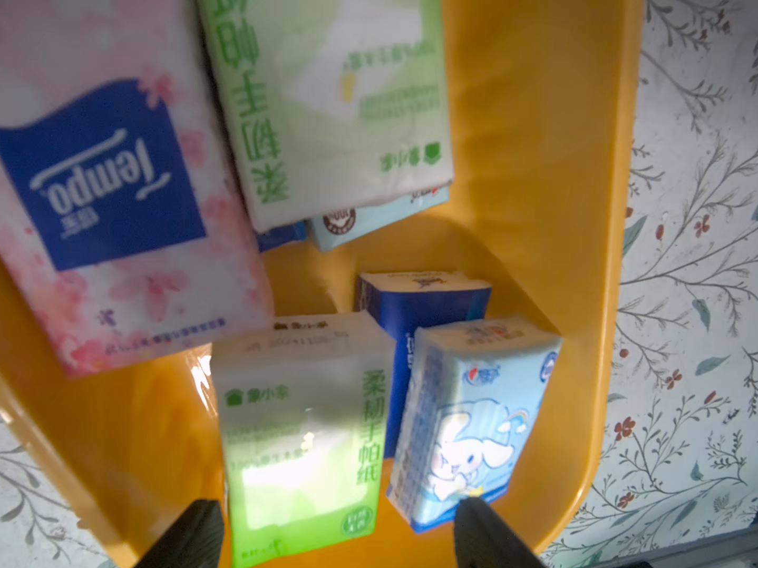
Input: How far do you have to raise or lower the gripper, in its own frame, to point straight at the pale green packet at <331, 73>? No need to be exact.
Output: up by 4 inches
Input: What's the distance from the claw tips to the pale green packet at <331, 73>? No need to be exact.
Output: 4 inches
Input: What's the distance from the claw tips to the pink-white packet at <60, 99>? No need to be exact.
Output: 4 inches
